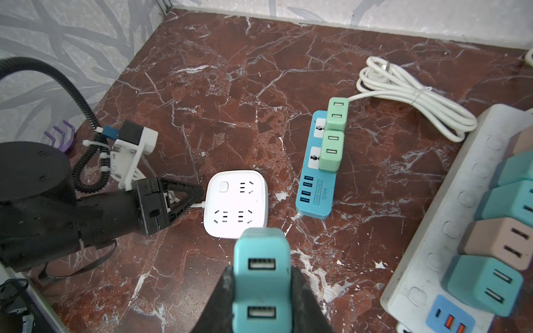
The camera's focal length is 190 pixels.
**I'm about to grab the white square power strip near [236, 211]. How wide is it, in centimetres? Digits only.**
10.1

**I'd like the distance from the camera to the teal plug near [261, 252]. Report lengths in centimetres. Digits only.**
8.5

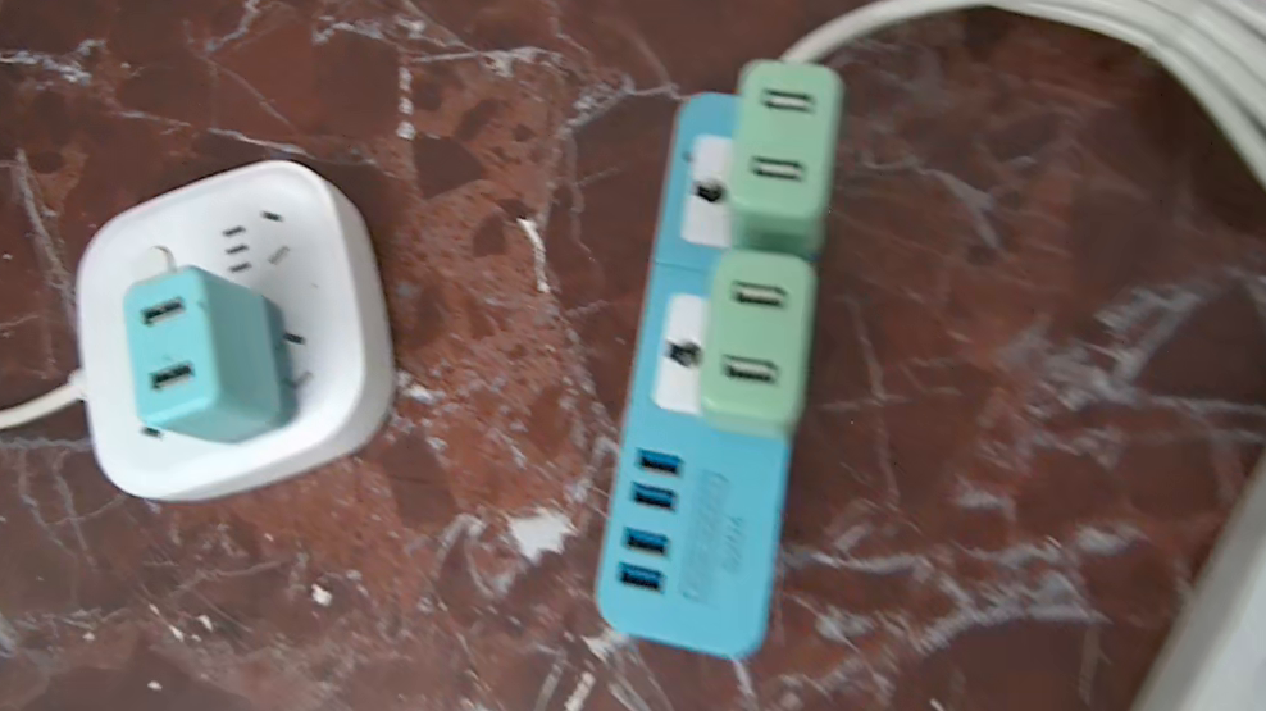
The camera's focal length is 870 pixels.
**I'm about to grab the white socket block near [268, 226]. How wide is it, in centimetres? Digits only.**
10.6

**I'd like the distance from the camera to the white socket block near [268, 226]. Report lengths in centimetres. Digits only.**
29.9

